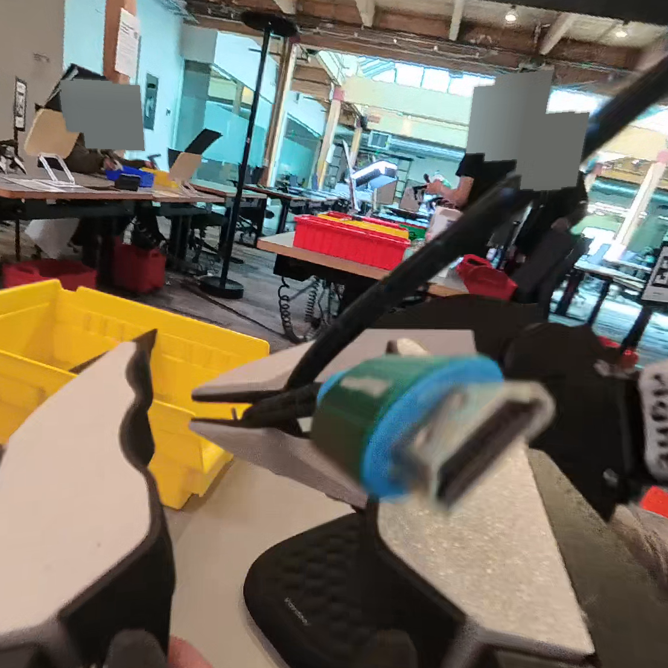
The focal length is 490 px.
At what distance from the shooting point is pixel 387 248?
1784mm

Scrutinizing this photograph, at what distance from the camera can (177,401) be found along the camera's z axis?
22.25 inches

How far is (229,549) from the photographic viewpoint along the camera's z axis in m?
0.36

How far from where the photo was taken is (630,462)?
0.19 metres

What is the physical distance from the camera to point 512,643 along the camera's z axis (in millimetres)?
60

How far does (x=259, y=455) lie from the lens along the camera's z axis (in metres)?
0.16

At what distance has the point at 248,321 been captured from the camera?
3.49 meters

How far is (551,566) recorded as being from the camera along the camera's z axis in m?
0.07

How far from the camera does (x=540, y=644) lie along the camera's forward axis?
6.0 cm
